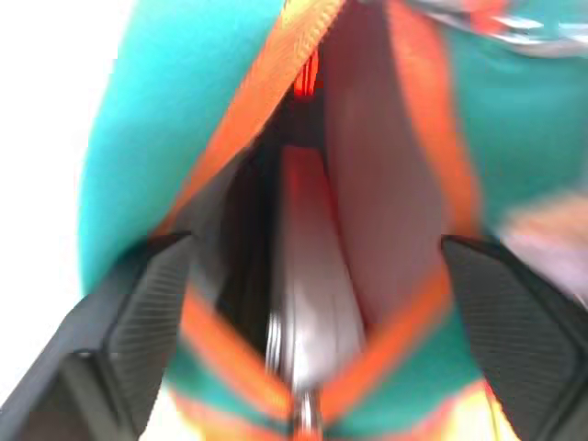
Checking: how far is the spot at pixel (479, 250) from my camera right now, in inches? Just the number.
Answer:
3.2
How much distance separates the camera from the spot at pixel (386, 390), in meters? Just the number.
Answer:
0.105
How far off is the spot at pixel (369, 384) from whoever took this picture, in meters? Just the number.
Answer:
0.106
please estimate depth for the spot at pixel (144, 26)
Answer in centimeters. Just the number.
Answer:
7.2
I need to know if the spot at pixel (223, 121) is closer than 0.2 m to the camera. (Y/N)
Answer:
Y
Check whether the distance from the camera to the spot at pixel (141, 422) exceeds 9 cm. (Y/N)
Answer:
N
